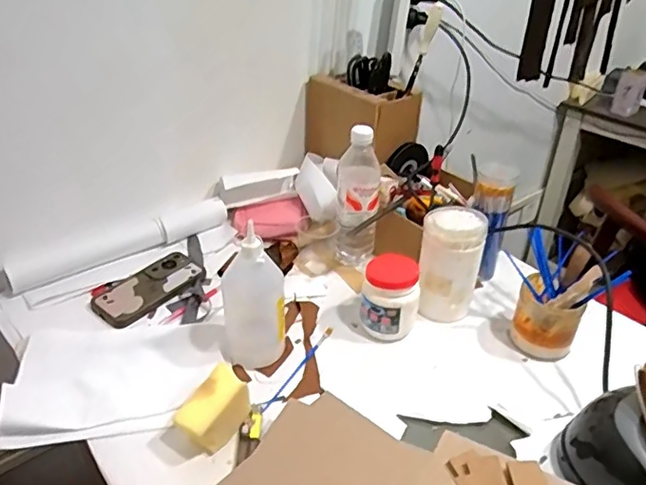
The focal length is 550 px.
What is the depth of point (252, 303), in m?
0.67
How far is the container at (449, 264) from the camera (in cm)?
78.9
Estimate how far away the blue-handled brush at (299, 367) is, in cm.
72.0
